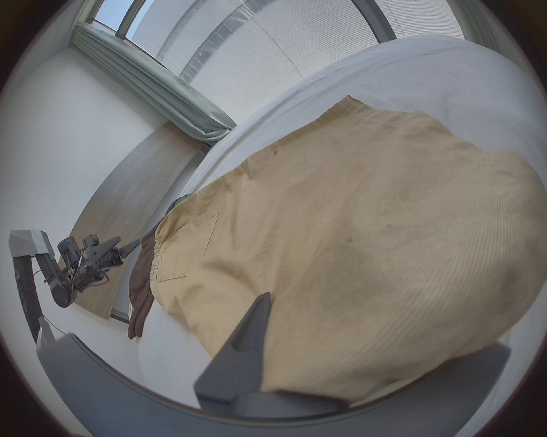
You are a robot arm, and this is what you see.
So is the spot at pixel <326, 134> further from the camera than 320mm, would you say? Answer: no
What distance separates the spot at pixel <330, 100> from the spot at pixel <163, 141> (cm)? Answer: about 123.0cm
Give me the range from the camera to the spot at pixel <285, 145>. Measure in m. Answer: about 0.189m
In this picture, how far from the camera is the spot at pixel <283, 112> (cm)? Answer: about 37.0cm
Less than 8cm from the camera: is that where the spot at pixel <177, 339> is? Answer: no
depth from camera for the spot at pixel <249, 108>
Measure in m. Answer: about 1.013m
